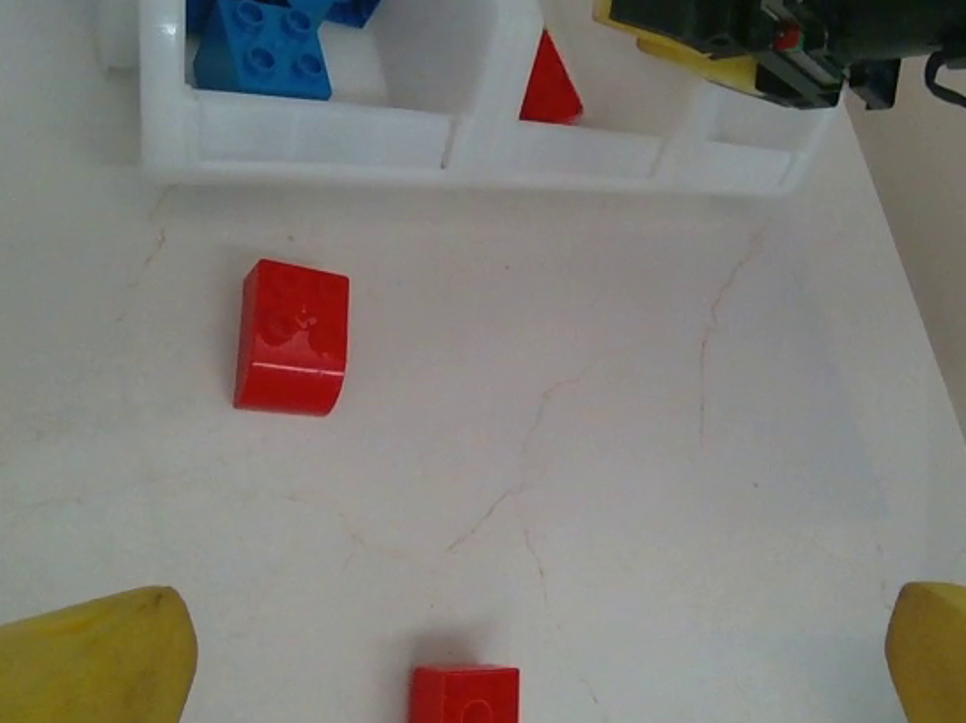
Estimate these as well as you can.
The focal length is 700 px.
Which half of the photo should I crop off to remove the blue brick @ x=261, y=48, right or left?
left
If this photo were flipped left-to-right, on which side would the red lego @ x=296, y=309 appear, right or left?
right
